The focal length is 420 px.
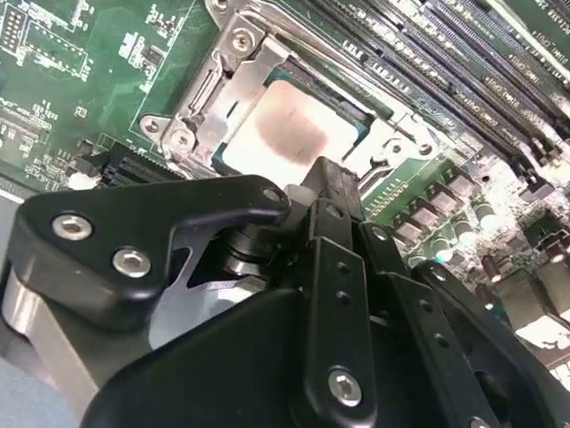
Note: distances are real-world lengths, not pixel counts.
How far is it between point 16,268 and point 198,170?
0.11 meters

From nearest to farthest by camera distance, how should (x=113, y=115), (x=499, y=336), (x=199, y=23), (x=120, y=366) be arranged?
(x=120, y=366) → (x=499, y=336) → (x=199, y=23) → (x=113, y=115)

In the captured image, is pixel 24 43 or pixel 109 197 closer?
pixel 109 197

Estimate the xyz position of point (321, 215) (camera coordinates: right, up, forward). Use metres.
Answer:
(0.011, 0.000, 0.119)

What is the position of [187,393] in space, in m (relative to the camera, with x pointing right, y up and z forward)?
(-0.014, -0.026, 0.061)

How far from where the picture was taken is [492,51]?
0.459ft

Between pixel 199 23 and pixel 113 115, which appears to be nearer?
pixel 199 23

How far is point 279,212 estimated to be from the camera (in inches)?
4.40

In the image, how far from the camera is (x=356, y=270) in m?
0.10

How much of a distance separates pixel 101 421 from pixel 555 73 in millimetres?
169

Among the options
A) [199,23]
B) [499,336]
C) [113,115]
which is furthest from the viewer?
[113,115]

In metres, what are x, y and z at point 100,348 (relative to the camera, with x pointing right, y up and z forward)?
(-0.030, -0.022, 0.069)

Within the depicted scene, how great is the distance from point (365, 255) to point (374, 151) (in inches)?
2.46

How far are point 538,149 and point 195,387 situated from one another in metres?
0.15

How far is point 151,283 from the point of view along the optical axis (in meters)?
0.07

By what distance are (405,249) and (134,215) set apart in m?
0.15

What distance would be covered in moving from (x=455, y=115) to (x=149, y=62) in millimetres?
117

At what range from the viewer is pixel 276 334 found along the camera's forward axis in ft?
0.26

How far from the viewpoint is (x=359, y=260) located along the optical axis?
4.01 inches

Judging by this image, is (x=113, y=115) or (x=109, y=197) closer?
(x=109, y=197)

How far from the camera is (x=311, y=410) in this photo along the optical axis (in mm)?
61

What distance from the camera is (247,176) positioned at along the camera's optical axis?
11.6cm

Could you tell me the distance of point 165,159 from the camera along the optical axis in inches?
6.94
